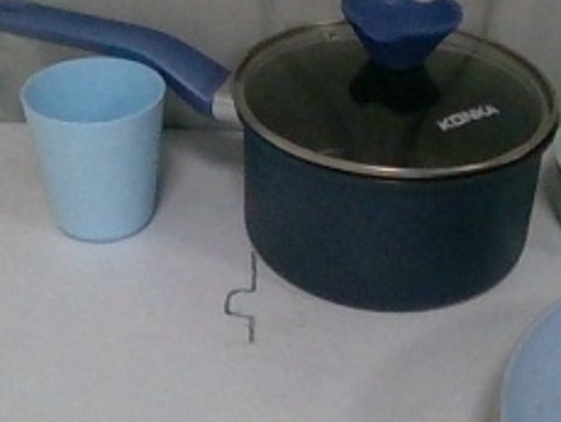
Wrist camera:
If the light blue cup is the target, which direction of camera turn would correct the aim, left or right? -> left
The light blue cup lands on which side, left or right, if the image is flipped side-to-side? -> right
